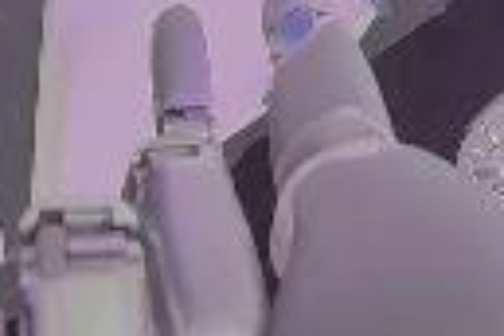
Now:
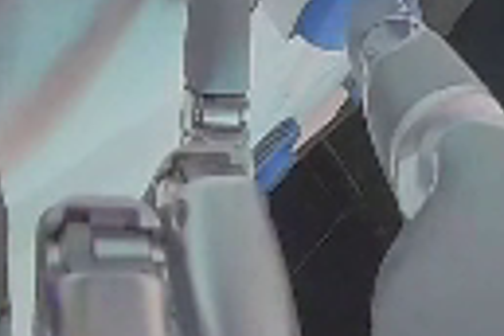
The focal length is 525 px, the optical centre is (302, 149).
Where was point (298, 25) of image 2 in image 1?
out of view
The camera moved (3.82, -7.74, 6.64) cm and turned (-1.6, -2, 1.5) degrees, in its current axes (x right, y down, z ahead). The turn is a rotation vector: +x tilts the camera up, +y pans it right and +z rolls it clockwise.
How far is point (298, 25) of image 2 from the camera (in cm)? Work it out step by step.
Same point in image 1: out of view, so can't triangulate
Depth ≈ 17.1 cm
